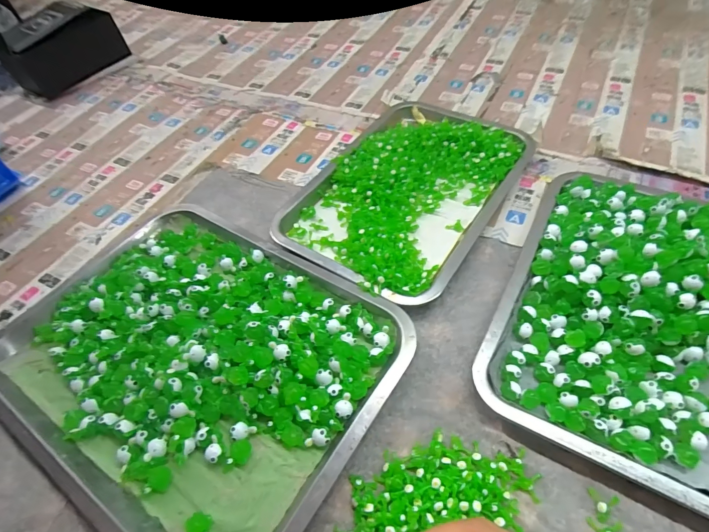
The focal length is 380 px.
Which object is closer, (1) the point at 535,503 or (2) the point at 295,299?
(1) the point at 535,503

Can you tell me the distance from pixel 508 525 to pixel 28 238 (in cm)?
61.3

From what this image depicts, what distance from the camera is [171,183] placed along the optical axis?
0.535 m

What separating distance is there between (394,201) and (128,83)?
580 millimetres

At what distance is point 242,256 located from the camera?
41.9 centimetres

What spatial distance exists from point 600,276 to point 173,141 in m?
0.592

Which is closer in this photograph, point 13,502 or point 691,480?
point 691,480

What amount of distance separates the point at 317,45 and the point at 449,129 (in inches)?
16.45

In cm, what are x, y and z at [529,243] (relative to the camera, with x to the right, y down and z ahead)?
(18.0, -2.3, 38.1)

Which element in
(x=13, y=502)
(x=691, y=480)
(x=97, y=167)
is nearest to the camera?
(x=691, y=480)

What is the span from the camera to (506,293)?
34.5 cm

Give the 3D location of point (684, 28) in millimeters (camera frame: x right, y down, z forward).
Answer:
(550, -394, 628)

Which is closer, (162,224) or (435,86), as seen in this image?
(162,224)

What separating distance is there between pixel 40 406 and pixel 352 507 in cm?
28.2

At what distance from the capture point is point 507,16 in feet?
2.370

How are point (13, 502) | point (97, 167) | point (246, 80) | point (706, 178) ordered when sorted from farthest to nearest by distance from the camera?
1. point (246, 80)
2. point (97, 167)
3. point (706, 178)
4. point (13, 502)

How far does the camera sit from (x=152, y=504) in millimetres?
282

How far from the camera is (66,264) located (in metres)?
0.457

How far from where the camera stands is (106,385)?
1.102 feet

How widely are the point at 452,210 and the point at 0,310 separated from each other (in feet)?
1.671

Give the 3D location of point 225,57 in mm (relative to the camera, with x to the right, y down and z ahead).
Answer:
(-243, -393, 749)

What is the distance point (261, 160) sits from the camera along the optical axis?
1.781 feet

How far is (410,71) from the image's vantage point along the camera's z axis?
0.650 metres
